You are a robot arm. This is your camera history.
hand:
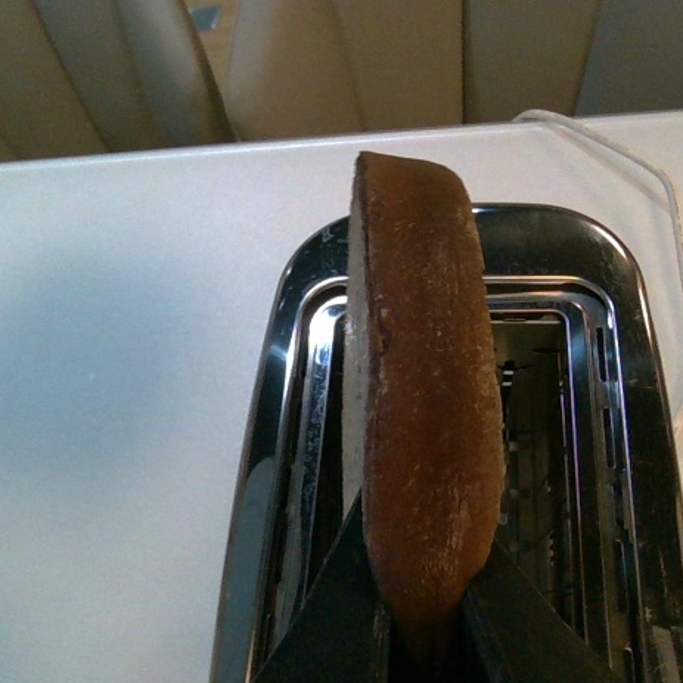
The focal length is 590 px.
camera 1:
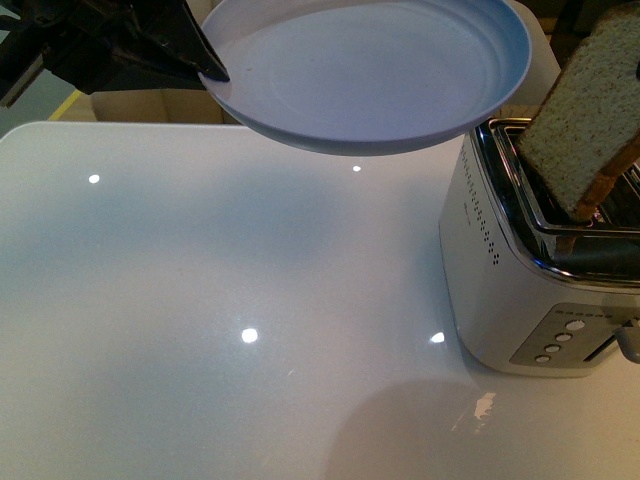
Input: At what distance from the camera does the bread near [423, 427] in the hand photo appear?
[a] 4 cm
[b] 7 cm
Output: [b]
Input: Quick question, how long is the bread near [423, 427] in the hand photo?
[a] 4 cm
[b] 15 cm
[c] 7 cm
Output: [c]
